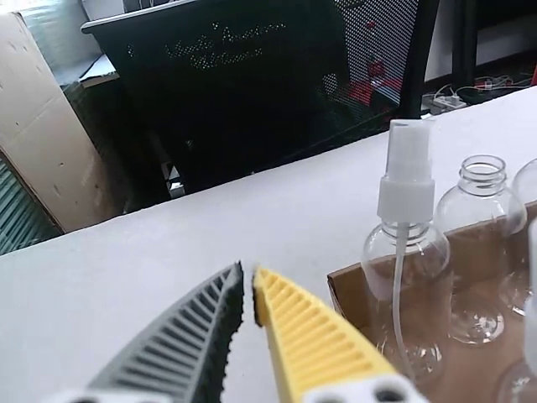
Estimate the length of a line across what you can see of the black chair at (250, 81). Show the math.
Actual size ≈ 44.2 cm
Endpoints: (137, 108), (411, 43)
Apparent size = √((411 − 137)² + (108 − 43)²) = 282 px
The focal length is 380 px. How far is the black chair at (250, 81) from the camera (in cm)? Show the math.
Depth = focal length × actual size / apparent size = 380 × 44.2 / 282 = 59.6 cm
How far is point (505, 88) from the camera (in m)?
2.002
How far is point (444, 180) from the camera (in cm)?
37.6
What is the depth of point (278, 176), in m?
0.451
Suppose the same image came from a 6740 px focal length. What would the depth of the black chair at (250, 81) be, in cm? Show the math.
Depth = focal length × actual size / apparent size = 6740 × 44.2 / 282 = 1056.4 cm
